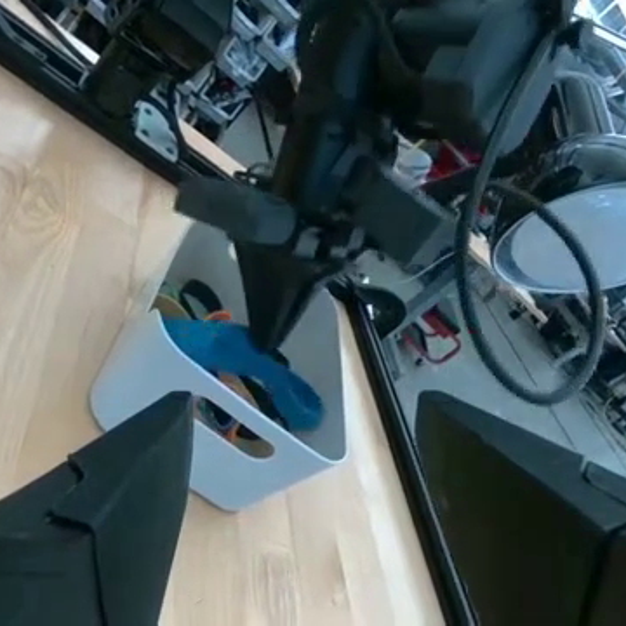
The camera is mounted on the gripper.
Q: Is the shallow light grey plastic bin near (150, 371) less than 500 mm from where the fingers end? Answer yes or no.
A: Yes.
